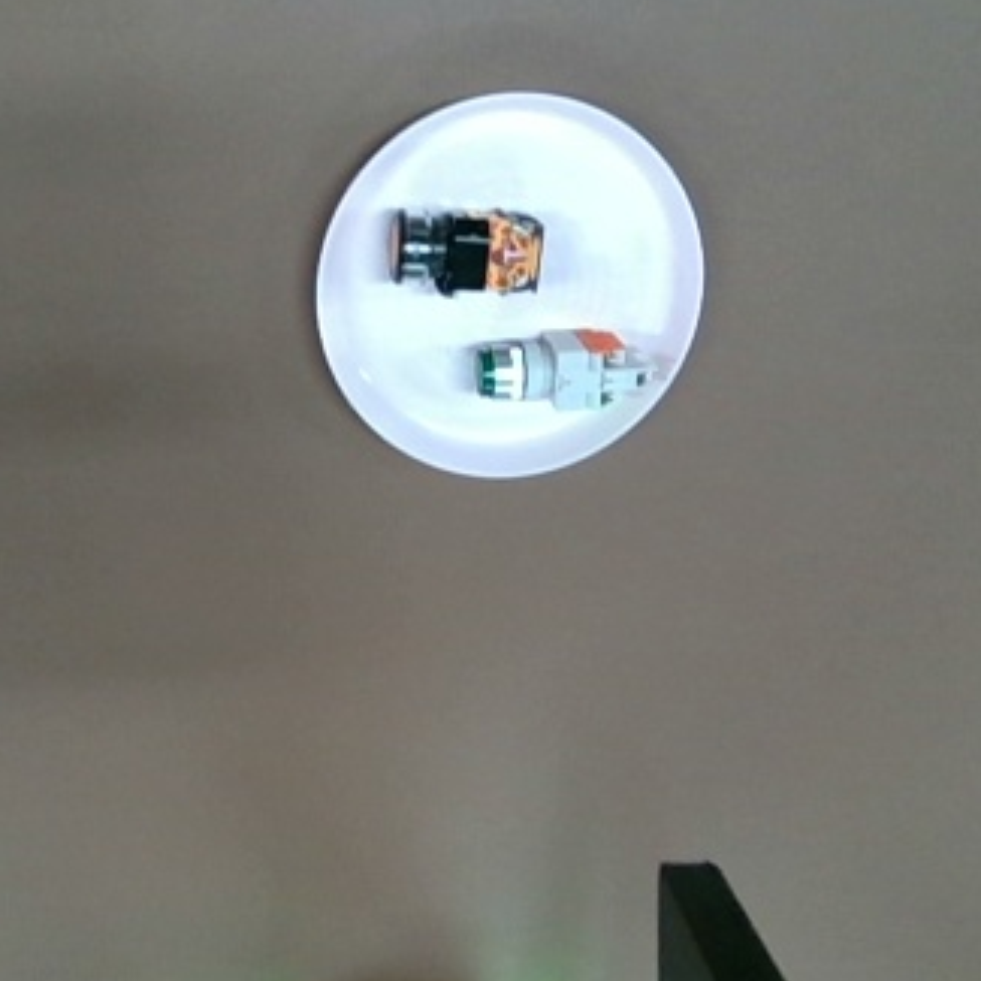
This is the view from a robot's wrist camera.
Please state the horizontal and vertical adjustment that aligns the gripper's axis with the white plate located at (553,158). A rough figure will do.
right 90 millimetres; up 156 millimetres
